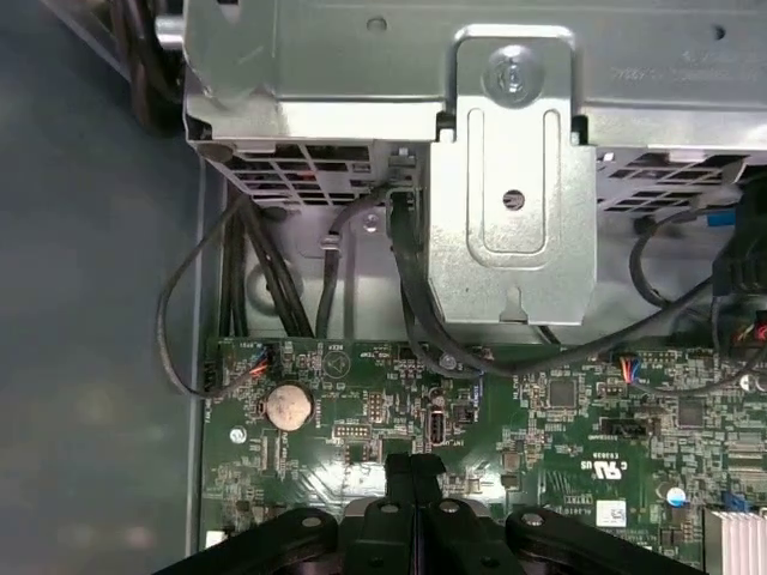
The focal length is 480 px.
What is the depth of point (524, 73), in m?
0.14
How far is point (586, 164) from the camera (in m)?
0.14
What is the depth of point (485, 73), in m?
0.14
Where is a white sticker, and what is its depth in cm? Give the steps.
Position in the image: (611, 512)
Endpoints: (596, 514), (626, 514)
Size in the image = 626 - 596 = 30 px
Actual size ≈ 1.4 cm
Depth = focal length · actual size / size in the image = 480 · 1.4 / 30 = 22.4 cm
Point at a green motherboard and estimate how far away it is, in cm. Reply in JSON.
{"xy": [629, 461], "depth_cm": 21.2}
